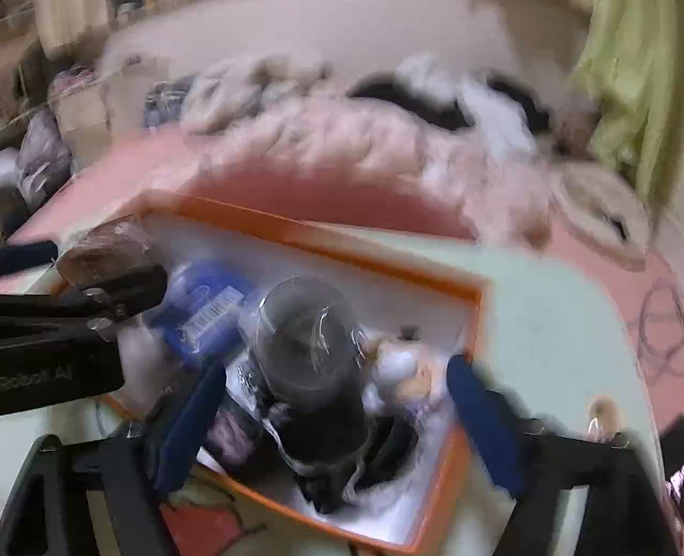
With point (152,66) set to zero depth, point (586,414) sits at -94.1 cm.
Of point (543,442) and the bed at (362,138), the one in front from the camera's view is point (543,442).
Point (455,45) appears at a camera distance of 93.9 cm.
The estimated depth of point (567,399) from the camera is 17.2 cm.
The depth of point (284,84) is 103.9 cm.
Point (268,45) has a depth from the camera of 107.1 cm.
